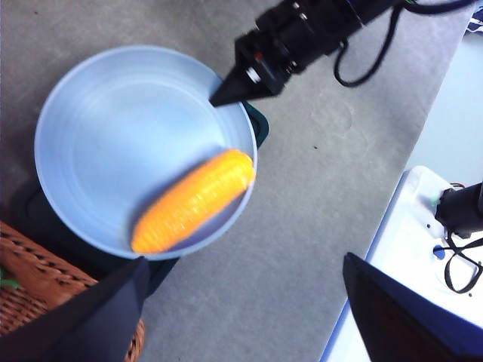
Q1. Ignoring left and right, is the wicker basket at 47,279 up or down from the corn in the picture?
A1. down

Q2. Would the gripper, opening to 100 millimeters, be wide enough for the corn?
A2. yes

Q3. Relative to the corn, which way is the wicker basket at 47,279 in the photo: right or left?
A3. left

